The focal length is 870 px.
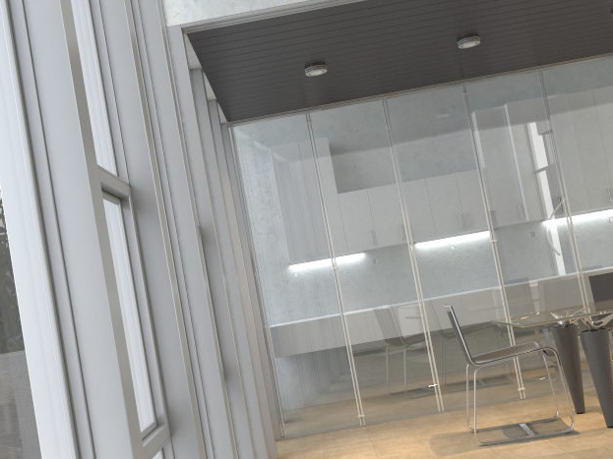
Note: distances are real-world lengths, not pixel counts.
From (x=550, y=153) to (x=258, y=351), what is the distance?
3.03 m

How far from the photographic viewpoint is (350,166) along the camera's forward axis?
24.2 feet

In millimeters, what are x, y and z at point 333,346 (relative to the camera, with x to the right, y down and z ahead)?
(219, 975, 7268)

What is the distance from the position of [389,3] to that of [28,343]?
12.5 feet

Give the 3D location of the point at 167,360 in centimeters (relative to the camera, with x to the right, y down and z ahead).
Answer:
(-44, 41, 273)

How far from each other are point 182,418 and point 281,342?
4.60 metres

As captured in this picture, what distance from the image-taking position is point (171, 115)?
3709 millimetres

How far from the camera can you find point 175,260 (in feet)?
12.0

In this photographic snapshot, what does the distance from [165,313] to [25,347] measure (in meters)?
1.15

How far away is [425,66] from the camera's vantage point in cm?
665

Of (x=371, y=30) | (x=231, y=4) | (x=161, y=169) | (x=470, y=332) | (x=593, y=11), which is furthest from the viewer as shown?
(x=470, y=332)

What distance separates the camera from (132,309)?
2.64m

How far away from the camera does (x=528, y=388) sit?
7234 millimetres

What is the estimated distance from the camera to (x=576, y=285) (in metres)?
7.35

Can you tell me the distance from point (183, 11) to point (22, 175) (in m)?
3.10

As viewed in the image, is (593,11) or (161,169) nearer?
(161,169)

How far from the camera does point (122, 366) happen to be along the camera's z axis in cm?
186

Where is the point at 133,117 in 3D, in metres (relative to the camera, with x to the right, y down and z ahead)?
(-0.56, -0.36, 2.78)

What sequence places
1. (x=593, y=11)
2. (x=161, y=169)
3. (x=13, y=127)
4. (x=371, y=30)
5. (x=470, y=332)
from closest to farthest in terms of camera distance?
1. (x=13, y=127)
2. (x=161, y=169)
3. (x=371, y=30)
4. (x=593, y=11)
5. (x=470, y=332)

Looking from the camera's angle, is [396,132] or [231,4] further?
[396,132]

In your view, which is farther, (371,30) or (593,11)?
(593,11)

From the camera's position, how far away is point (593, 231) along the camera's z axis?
7.37 meters

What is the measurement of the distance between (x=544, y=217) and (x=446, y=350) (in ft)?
4.52
